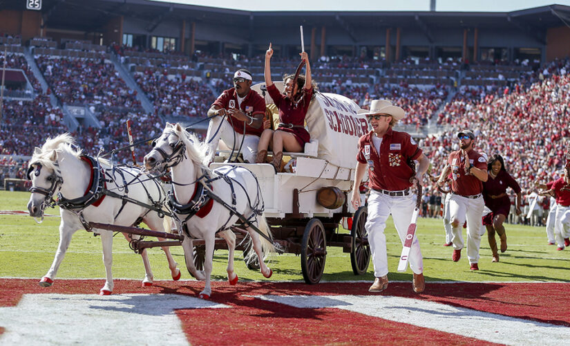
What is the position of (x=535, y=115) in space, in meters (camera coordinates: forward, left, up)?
(39.81, -13.55, 3.08)

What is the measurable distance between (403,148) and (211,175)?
7.55 feet

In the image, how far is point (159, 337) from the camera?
5887mm

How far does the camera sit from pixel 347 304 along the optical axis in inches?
328

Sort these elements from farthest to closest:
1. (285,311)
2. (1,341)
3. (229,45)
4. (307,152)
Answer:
(229,45) → (307,152) → (285,311) → (1,341)

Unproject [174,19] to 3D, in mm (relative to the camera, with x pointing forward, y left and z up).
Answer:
(62219, 9331, 12976)

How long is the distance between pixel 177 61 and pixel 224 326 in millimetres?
53085

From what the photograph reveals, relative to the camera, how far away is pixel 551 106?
1564 inches

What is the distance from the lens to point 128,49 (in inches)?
2315

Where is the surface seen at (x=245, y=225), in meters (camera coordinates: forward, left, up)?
(9.66, 0.52, -0.69)

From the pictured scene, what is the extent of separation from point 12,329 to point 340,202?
236 inches

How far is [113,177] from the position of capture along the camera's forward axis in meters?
8.57

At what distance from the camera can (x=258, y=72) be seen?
59.3 metres

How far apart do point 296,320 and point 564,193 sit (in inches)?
518

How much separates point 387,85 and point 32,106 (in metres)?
25.0

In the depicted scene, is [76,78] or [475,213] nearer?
[475,213]

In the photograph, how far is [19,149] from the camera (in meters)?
44.1

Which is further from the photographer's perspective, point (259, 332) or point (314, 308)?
point (314, 308)

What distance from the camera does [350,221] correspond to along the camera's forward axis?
11977mm

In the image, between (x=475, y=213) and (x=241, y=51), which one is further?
(x=241, y=51)

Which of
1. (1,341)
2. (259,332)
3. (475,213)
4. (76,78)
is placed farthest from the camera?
(76,78)

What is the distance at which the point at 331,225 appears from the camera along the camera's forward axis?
11.7 metres

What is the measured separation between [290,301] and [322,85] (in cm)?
4795
